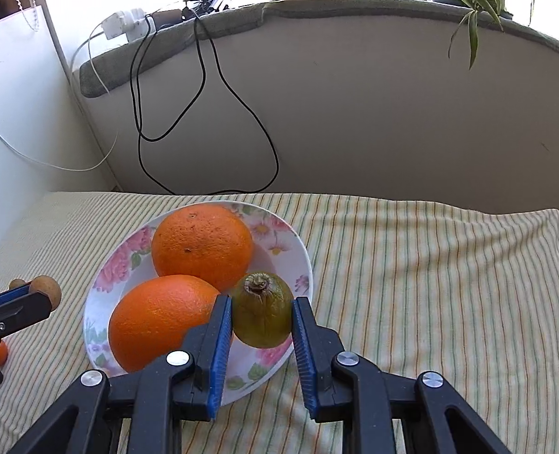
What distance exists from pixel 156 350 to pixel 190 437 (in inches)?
2.90

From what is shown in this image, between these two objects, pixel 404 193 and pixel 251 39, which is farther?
pixel 404 193

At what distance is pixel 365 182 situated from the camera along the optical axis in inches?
18.38

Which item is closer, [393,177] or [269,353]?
[269,353]

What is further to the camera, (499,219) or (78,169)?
(78,169)

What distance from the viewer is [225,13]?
318 mm

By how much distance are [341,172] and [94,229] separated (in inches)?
15.09

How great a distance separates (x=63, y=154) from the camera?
0.465m

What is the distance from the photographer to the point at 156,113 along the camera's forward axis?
1.493 ft

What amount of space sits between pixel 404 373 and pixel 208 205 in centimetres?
17.7

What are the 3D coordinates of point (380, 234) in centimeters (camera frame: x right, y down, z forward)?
(8.6, 0.6, 23.1)

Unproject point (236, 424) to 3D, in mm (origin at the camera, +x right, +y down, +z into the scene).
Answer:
(-24, 119, 141)

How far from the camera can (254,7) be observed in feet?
0.997

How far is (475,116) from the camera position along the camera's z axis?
1.069 ft

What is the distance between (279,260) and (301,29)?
12.22 inches

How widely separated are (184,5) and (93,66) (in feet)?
0.736

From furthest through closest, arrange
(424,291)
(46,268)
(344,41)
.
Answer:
(344,41), (46,268), (424,291)

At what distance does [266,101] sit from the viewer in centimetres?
40.7

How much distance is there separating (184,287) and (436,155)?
417 millimetres

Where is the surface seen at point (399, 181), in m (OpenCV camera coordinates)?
(0.202, -0.076, 0.446)

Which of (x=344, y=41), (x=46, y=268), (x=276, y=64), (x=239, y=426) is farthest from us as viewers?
(x=276, y=64)

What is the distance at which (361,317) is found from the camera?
0.184 metres

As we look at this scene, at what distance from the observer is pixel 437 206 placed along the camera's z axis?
23.6 centimetres
